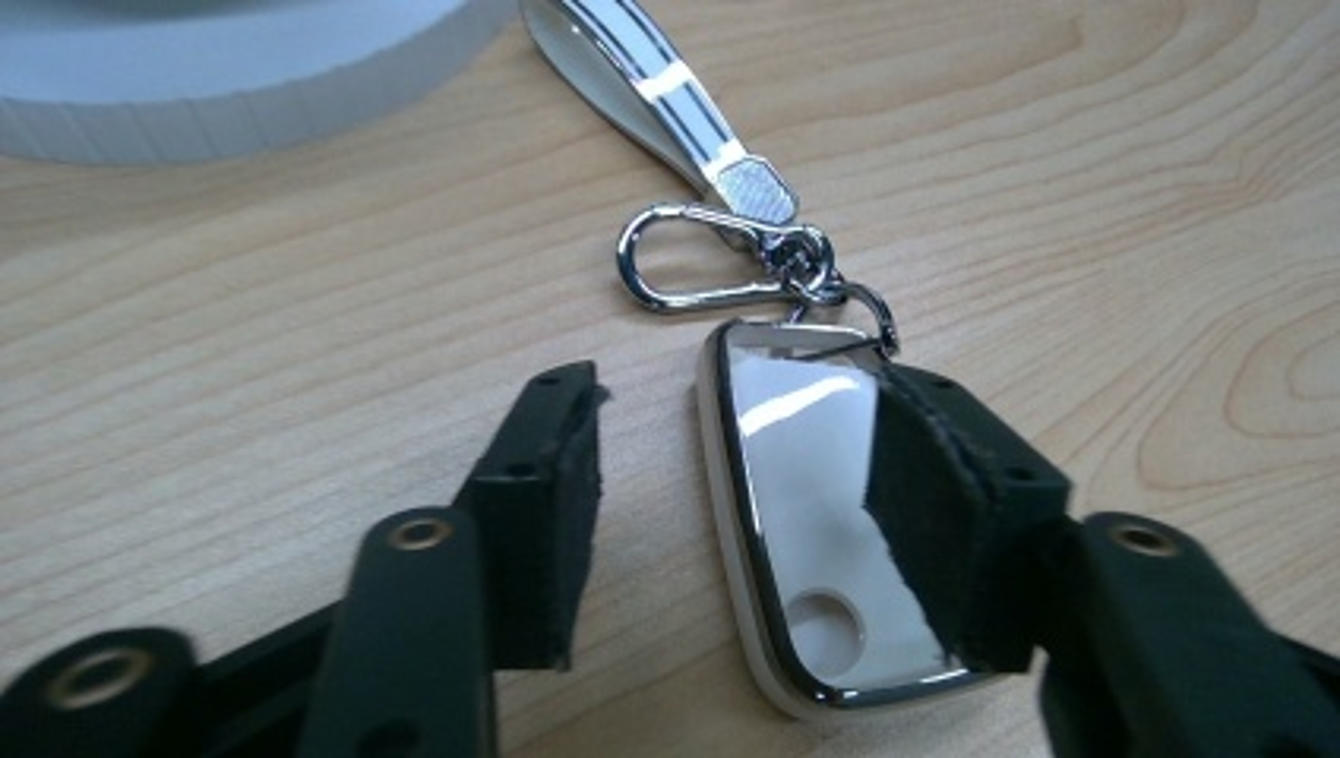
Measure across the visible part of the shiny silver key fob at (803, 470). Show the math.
Actual size ≈ 6.5 cm
Edges: (760, 324), (873, 705)
Size in pixels = sqrt((873 - 760)^2 + (705 - 324)^2) = 397 px
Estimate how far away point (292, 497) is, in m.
0.114
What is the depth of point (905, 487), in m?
0.088
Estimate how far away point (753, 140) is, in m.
0.174
